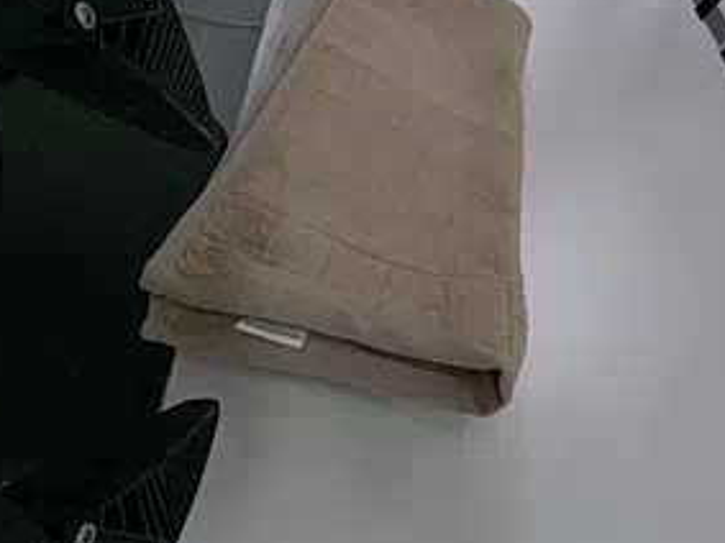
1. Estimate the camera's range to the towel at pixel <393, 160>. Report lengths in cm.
33.9 centimeters
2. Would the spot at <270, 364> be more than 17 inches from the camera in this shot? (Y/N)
N
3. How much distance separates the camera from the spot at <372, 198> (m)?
0.312 meters
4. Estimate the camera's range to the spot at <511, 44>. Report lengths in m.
0.466 meters
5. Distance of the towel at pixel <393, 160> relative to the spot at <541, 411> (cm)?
17.0 centimeters
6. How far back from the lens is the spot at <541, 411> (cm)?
29.3 centimeters
